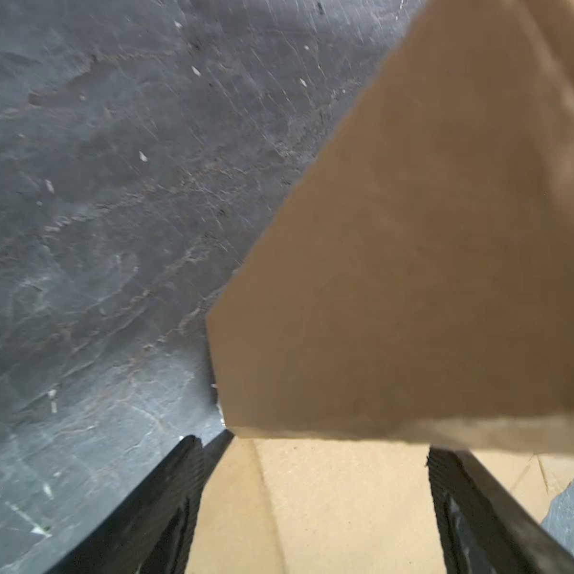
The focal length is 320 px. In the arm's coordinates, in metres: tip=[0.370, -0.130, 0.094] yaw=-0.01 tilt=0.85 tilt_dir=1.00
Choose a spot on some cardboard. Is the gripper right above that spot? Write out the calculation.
Cardboard: at (307, 507)
Spot straight below the gripper: (244, 421)
Error right in the image ≈ 0.048 m
Error up in the image ≈ -0.051 m
Image right, in the arm's axes = (cos(yaw), sin(yaw)) = (cos(-0.01), sin(-0.01)) = (1.000, -0.010)
Image up, in the arm's axes = (-sin(yaw), cos(yaw)) = (0.010, 1.000)
Move = error right · image right + error up · image up = 0.048 · (1.000, -0.010) + (-0.051) · (0.010, 1.000) = (0.047, -0.051) m
New position = tip + move = (0.370, -0.130) + (0.047, -0.051) = (0.417, -0.181) m
Distance to move = √(0.047² + (-0.051)²) = 0.069 m
Lined up (within 0.02 m)? 0.069 ≥ 0.02, so no
